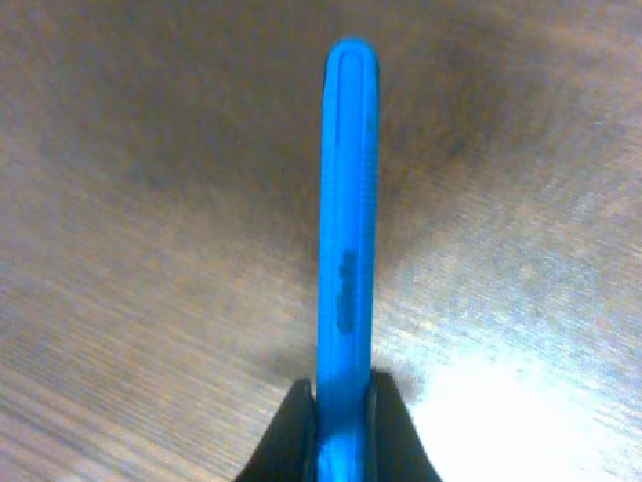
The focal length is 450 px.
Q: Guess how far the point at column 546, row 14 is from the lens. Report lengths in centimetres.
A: Maybe 9.6 cm.
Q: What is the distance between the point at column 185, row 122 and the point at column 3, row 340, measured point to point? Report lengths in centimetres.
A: About 9.6 cm.
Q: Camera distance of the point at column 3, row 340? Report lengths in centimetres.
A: It's roughly 14.4 cm from the lens.
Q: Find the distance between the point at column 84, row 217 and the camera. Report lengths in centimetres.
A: Maybe 12.9 cm.
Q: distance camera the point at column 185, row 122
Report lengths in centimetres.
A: Roughly 11.7 cm from the viewpoint.
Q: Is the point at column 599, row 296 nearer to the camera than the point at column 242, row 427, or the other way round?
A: The point at column 599, row 296, I think.
